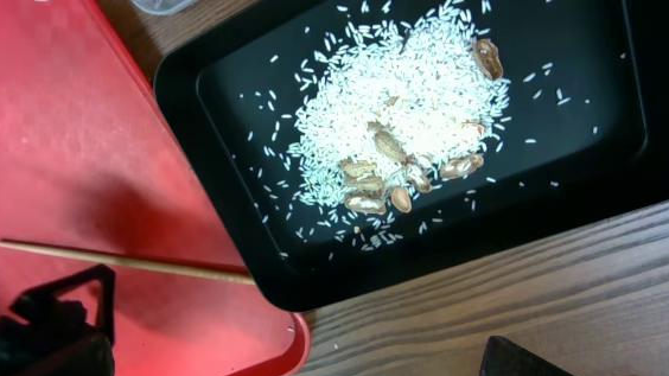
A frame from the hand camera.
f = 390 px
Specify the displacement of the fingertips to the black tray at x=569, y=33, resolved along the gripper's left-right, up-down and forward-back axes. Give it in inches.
The displacement from the fingertips to the black tray in the end-effector frame is 6.1 inches to the right, 2.9 inches up and 6.7 inches forward.
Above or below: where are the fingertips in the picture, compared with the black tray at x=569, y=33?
In the picture, the fingertips are below the black tray at x=569, y=33.
